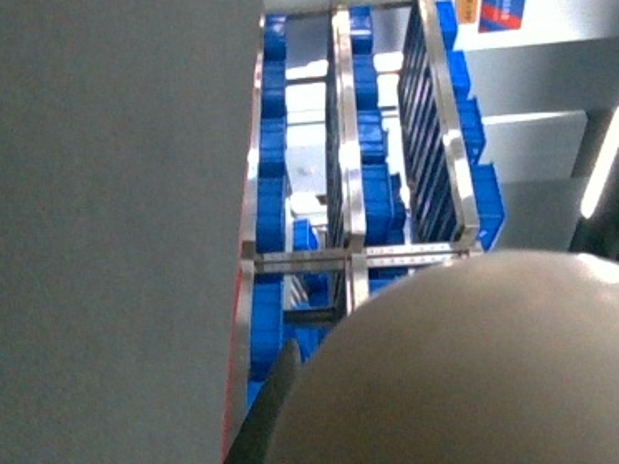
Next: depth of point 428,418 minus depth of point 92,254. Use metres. -0.307 m
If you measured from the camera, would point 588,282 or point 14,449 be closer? point 588,282
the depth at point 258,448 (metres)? 0.095 m
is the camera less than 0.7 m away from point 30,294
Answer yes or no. yes
